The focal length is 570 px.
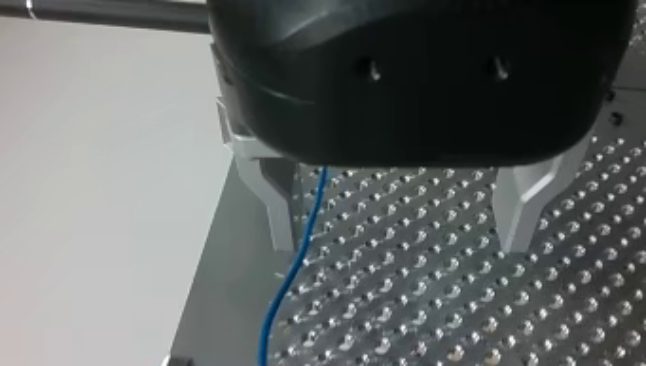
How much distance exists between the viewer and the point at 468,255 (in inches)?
14.06

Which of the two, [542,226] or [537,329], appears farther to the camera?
[542,226]

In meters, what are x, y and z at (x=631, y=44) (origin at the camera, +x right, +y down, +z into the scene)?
(0.282, -0.126, 0.518)

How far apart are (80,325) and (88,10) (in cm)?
38.7

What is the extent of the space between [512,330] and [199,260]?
18.8 cm

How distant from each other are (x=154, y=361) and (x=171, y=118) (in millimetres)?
204

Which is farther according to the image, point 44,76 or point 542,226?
point 44,76

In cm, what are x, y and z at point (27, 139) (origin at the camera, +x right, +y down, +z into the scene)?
(-21.6, -3.1, 44.0)

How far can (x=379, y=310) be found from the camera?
1.074 feet

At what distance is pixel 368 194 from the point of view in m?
0.39

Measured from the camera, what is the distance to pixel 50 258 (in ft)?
1.18

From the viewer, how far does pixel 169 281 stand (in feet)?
1.14

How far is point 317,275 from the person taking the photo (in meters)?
0.34

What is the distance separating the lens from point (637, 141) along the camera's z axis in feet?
1.40

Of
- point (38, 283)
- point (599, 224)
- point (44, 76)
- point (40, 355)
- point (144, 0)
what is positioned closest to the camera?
point (40, 355)

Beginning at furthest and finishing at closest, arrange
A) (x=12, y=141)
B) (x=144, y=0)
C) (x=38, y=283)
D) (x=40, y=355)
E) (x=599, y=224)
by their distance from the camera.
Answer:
(x=144, y=0)
(x=12, y=141)
(x=599, y=224)
(x=38, y=283)
(x=40, y=355)

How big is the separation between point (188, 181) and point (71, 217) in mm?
76

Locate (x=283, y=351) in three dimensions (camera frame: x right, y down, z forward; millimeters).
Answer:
(-22, 91, 310)

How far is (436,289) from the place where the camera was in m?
0.34

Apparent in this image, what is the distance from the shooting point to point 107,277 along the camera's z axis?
34.9 cm

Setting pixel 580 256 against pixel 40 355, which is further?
pixel 580 256

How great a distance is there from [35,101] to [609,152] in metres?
0.45

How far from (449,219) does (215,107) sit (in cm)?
20.6
